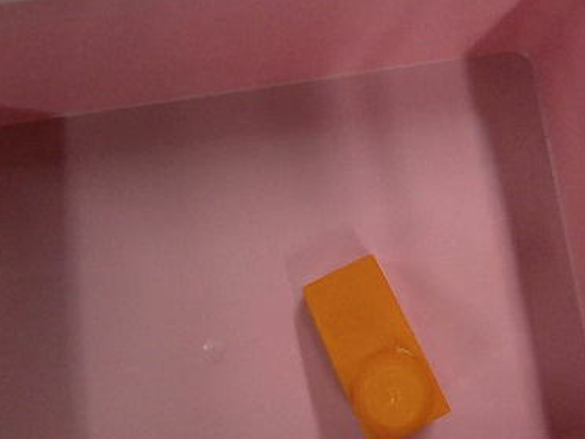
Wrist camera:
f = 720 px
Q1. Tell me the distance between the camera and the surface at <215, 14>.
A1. ~25.0 centimetres.

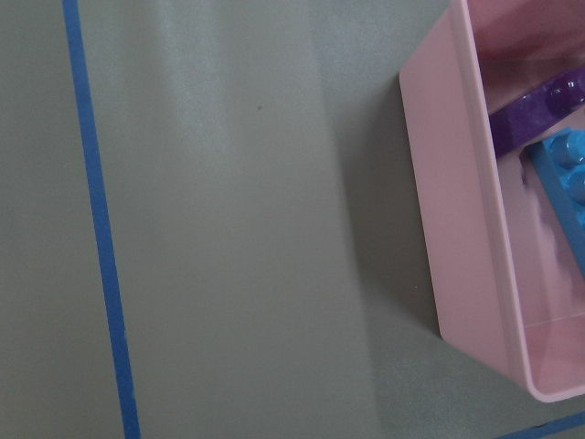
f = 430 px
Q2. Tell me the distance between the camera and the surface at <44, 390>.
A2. ~27.2 centimetres.

